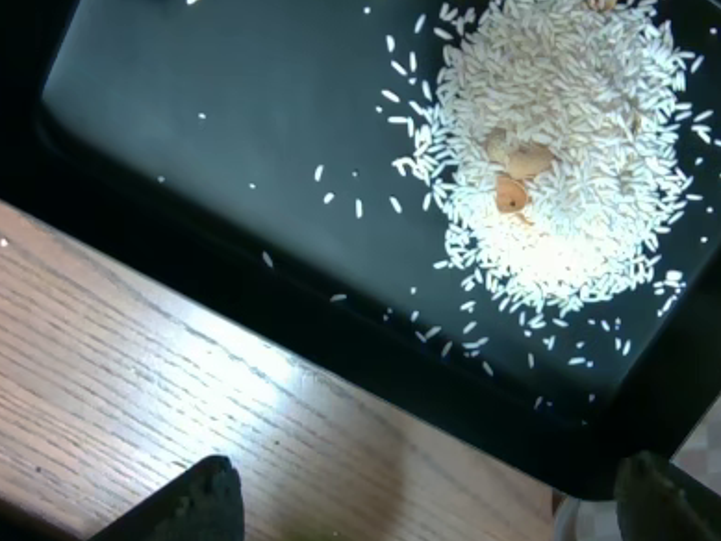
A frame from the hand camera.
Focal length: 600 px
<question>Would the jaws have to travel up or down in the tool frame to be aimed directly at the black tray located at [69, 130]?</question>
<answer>up</answer>
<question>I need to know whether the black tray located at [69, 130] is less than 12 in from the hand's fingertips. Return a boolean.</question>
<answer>true</answer>
